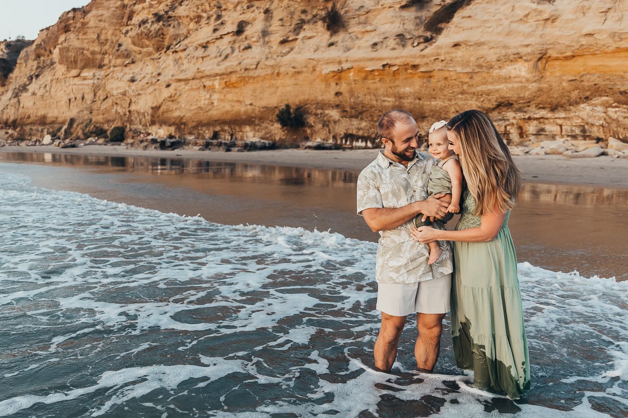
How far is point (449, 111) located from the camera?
85.1ft

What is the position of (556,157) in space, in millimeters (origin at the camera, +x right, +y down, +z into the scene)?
(9291, -1968, 18859)

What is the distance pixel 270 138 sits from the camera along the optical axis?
32115 millimetres

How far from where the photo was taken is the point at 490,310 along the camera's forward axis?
290cm

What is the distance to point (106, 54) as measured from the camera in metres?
50.4

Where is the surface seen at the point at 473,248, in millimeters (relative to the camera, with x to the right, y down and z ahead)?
(955, 237, 2924)

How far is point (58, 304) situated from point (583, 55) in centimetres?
2377

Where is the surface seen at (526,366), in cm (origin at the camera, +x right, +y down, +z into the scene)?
(126, 94, 292)

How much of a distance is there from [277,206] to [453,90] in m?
18.2

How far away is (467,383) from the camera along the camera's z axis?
3.25 m

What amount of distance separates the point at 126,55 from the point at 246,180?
37713 millimetres

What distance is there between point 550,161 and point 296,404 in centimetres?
1739

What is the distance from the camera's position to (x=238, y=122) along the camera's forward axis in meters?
34.2

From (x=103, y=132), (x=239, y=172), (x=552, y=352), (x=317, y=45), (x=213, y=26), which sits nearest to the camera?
(x=552, y=352)

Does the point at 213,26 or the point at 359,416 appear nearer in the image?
the point at 359,416

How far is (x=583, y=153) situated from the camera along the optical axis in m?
18.5

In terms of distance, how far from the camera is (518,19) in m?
23.7

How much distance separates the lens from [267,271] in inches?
237

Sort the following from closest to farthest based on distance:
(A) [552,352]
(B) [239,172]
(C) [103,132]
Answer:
1. (A) [552,352]
2. (B) [239,172]
3. (C) [103,132]

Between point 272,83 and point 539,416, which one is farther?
point 272,83

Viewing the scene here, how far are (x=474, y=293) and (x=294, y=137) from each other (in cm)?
2884

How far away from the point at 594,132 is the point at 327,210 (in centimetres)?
1679

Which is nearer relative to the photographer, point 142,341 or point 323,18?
point 142,341
